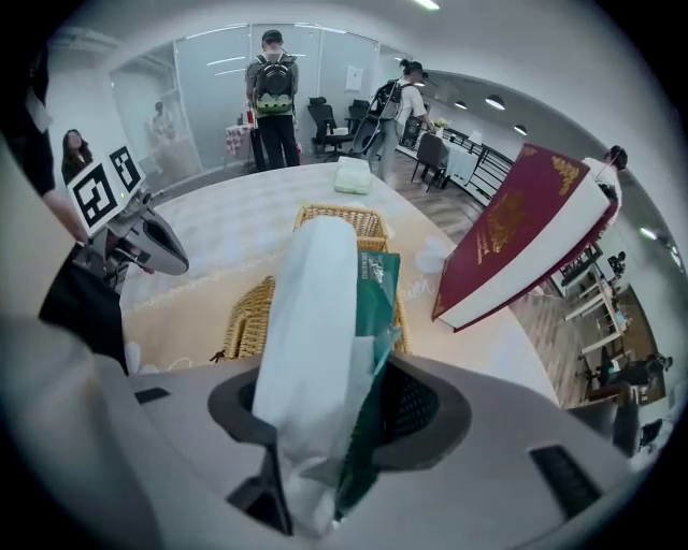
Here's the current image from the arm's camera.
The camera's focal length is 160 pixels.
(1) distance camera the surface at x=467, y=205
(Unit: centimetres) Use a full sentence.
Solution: In this image, the depth of the surface at x=467, y=205 is roughly 217 centimeters.
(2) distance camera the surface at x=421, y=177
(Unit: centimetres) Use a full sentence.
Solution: In this image, the depth of the surface at x=421, y=177 is roughly 251 centimeters.
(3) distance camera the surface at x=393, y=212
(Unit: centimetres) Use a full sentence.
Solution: In this image, the depth of the surface at x=393, y=212 is roughly 42 centimeters.
